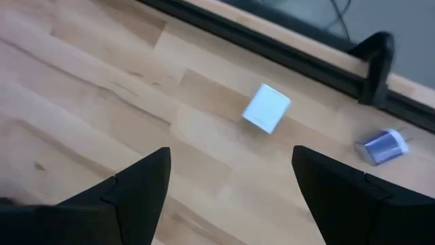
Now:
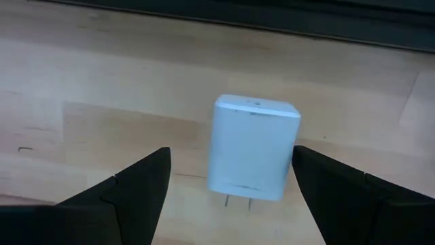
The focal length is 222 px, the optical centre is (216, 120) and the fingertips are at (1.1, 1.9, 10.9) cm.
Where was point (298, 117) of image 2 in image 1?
[289, 101]
